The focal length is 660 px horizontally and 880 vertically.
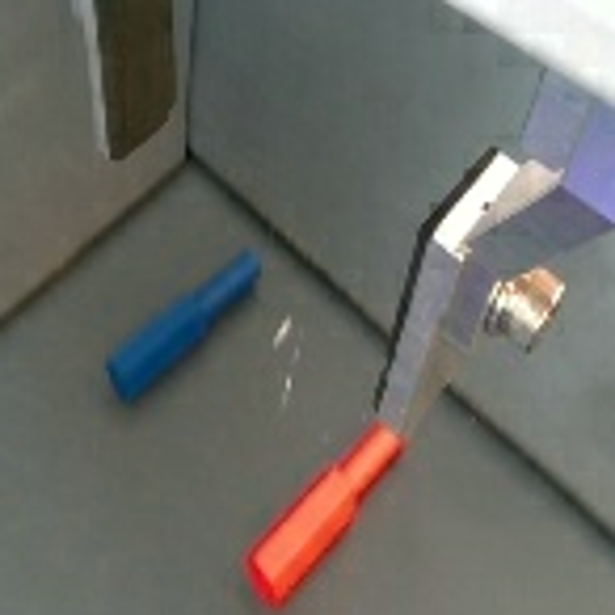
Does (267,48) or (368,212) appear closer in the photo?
(368,212)

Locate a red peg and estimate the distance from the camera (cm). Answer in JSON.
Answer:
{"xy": [326, 524], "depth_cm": 30.7}

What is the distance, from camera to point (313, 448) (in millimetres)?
349

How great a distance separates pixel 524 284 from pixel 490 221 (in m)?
0.02

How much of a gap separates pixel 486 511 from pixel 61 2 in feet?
1.05

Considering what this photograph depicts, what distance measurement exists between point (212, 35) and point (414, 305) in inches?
14.03

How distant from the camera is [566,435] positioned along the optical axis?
349 mm

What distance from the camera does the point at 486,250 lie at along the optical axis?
4.33 inches

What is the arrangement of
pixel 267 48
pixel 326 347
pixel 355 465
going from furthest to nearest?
1. pixel 267 48
2. pixel 326 347
3. pixel 355 465

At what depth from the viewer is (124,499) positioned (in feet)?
1.05

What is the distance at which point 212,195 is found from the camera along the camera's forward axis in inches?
17.22

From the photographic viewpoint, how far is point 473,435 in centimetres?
36.5

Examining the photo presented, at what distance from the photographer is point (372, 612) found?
0.31 metres

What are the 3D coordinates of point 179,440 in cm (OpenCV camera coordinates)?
(-6.8, 5.3, 34.2)

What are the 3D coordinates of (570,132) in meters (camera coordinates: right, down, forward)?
(0.036, -0.018, 0.098)

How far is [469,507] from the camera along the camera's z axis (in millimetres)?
343

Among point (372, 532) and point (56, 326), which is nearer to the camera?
point (372, 532)

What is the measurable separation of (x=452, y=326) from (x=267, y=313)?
0.906 ft
